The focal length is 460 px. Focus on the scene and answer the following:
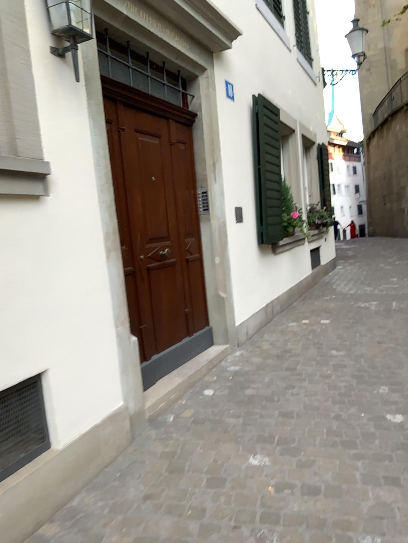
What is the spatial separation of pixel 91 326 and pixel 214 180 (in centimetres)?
201

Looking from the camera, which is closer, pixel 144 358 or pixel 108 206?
pixel 108 206

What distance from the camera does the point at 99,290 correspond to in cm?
240

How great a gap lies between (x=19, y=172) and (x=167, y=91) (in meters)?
1.94

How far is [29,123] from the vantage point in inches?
78.1

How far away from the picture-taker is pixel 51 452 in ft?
6.52

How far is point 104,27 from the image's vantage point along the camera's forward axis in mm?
2660

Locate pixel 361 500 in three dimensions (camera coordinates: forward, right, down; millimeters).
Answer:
(1886, 654, 973)

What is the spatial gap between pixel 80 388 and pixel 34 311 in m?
0.48

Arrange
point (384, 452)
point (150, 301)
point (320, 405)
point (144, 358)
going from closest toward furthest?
1. point (384, 452)
2. point (320, 405)
3. point (144, 358)
4. point (150, 301)

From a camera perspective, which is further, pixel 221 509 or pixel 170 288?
pixel 170 288

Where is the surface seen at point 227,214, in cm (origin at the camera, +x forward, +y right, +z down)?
(403, 22, -45)

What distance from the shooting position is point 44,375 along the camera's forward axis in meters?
1.99

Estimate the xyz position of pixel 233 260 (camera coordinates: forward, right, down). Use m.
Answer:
(4.08, 0.27, -0.04)

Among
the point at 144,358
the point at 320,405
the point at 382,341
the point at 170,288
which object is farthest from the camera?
the point at 382,341

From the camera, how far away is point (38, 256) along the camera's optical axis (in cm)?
198

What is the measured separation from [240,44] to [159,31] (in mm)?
1558

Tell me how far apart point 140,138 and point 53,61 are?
1018 millimetres

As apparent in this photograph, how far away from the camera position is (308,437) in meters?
2.41

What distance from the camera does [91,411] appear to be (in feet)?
7.45

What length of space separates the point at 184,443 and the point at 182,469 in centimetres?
25

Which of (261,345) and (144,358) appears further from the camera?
(261,345)

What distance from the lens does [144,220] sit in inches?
124
